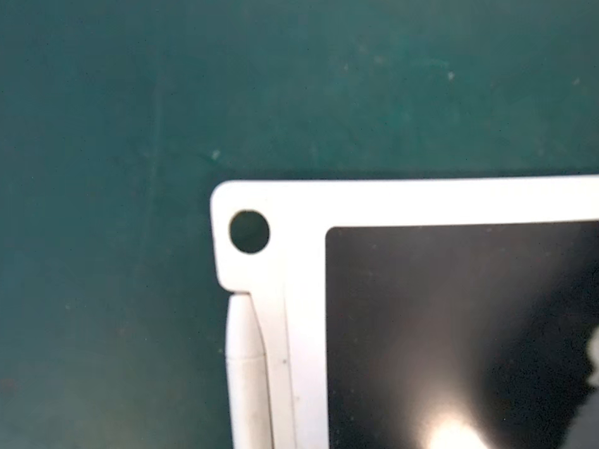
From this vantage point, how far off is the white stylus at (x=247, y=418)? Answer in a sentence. The white stylus at (x=247, y=418) lies at roughly 8.7cm from the camera.
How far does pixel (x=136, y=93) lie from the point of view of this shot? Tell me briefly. The depth at pixel (x=136, y=93) is 9.3cm.
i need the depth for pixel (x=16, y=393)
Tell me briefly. The distance between the lens and pixel (x=16, y=393) is 9.3cm.
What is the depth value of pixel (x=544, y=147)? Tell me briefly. Along the camera's viewing axis, pixel (x=544, y=147) is 8.5cm out.
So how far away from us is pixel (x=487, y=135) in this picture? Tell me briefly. In this image, the depth of pixel (x=487, y=135) is roughly 8.6cm.
